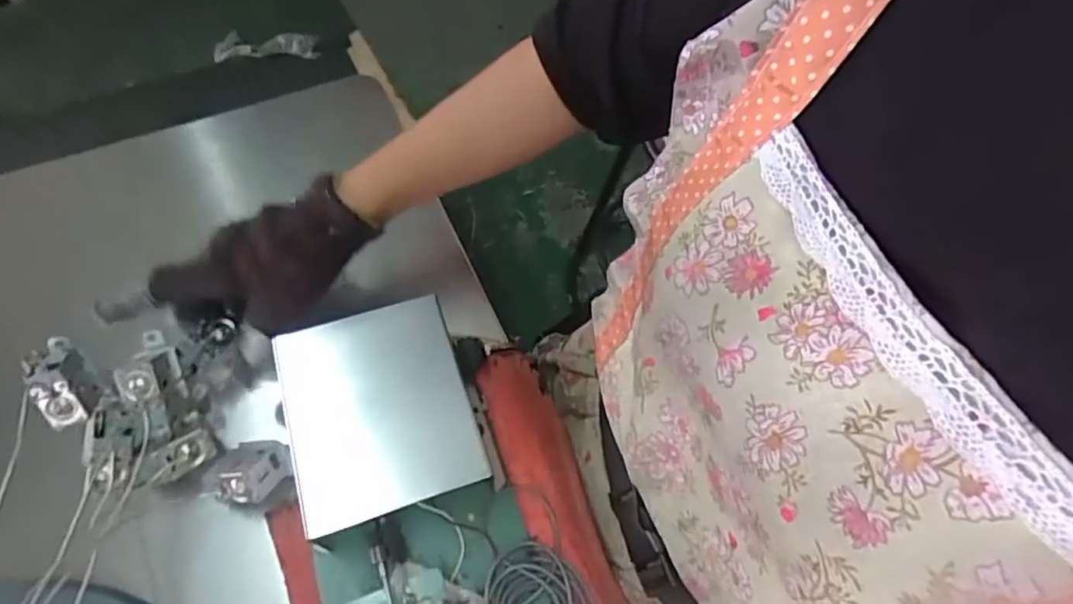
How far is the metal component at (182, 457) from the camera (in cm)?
41.2
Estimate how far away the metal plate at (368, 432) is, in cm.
37.0
